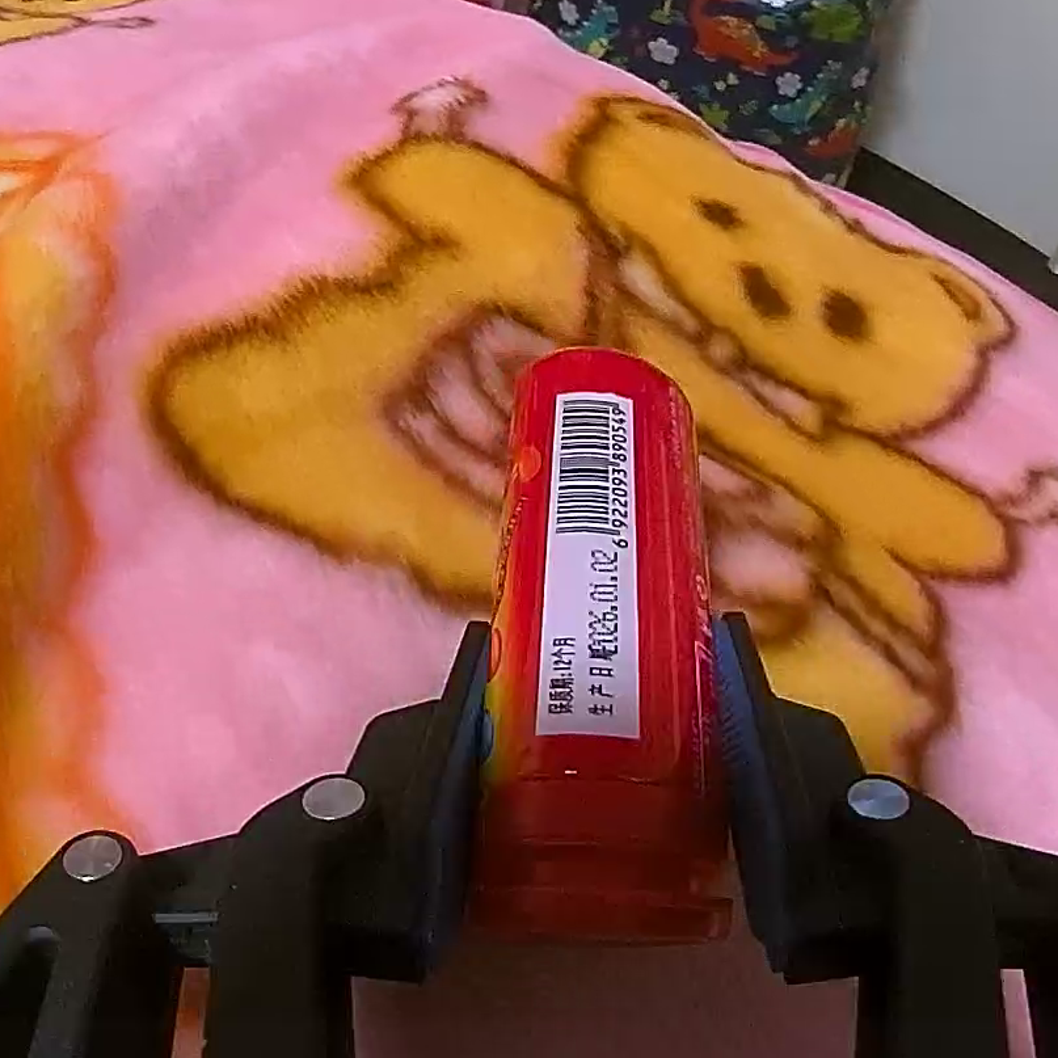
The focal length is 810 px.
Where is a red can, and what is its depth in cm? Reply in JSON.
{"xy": [607, 804], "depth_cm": 8.6}
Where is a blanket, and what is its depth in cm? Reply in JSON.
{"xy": [46, 324], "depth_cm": 12.2}
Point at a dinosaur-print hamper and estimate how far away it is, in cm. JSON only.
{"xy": [775, 58], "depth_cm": 87.9}
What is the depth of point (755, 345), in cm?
19.5
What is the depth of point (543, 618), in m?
0.100
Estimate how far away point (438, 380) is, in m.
0.155
